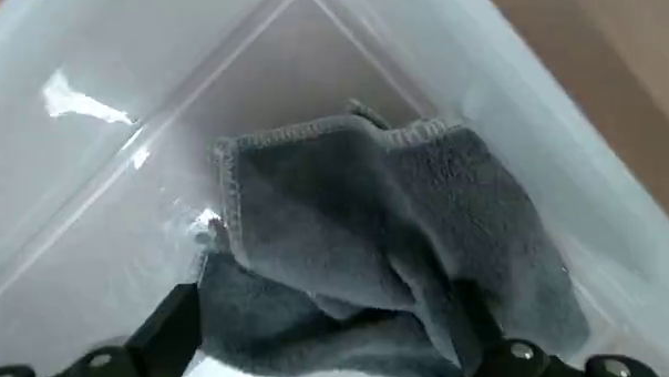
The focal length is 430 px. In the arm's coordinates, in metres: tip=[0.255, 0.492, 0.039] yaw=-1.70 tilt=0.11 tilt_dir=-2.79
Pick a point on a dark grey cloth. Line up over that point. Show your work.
Dark grey cloth: at (379, 248)
Spot straight below the gripper: (329, 283)
Gap right in the image: about 0.018 m
Gap up in the image: about 0.013 m
Image right, in the arm's axes = (cos(yaw), sin(yaw)) = (cos(-1.70), sin(-1.70)) = (-0.129, -0.992)
Image up, in the arm's axes = (-sin(yaw), cos(yaw)) = (0.992, -0.129)
Move = gap right * image right + gap up * image up = 0.018 * (-0.129, -0.992) + 0.013 * (0.992, -0.129) = (0.011, -0.020) m
Goal = tip + move = (0.255, 0.492) + (0.011, -0.020) = (0.266, 0.472) m
Length of the move = sqrt(0.011^2 + (-0.020)^2) = 0.023 m
Already lined up (within 0.02 m)? 0.023 >= 0.02, so no
